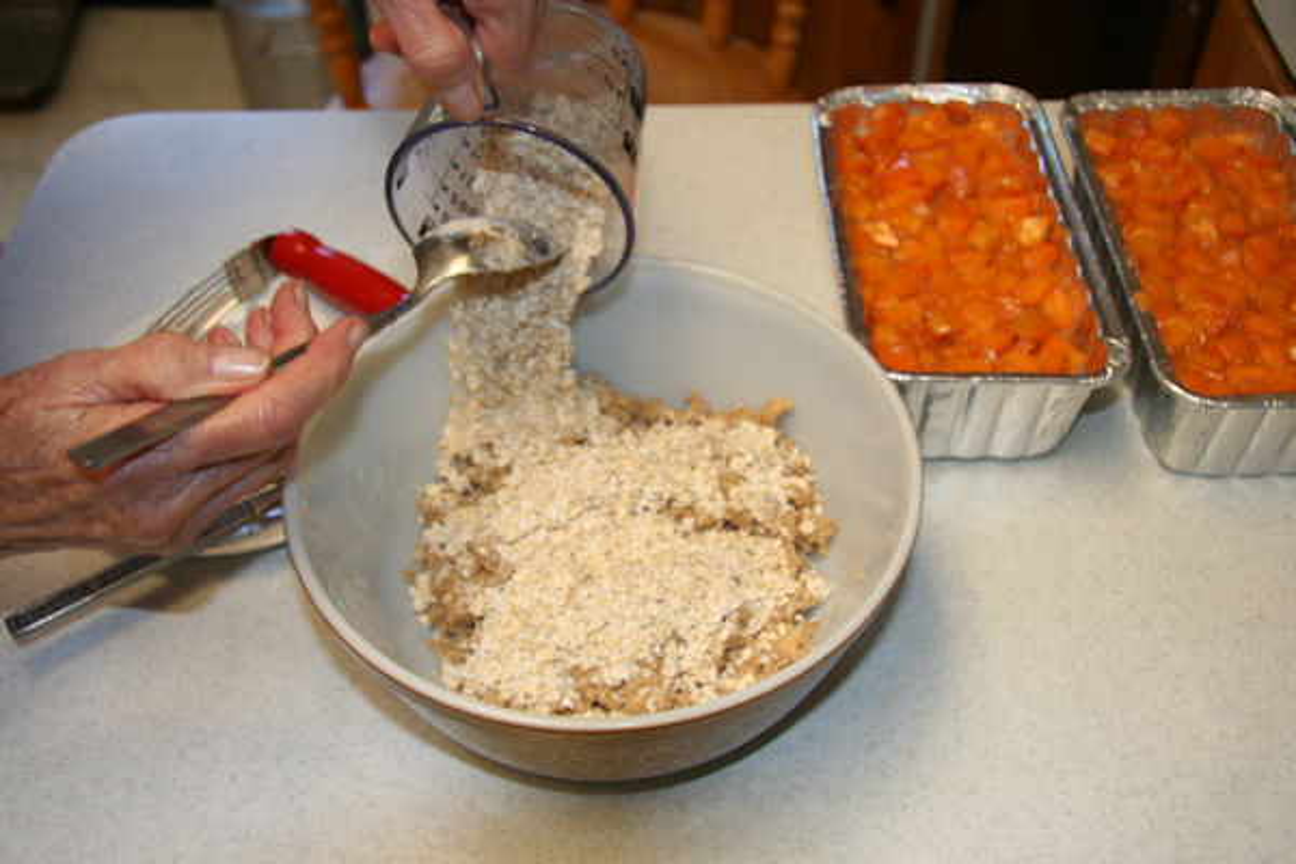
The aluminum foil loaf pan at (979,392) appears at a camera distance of 75.5 cm.
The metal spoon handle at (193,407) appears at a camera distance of 61.8 cm.
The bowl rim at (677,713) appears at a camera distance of 59.5 cm.
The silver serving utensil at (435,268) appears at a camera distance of 70.5 cm.
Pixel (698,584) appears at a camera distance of 67.5 cm.
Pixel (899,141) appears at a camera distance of 91.5 cm.
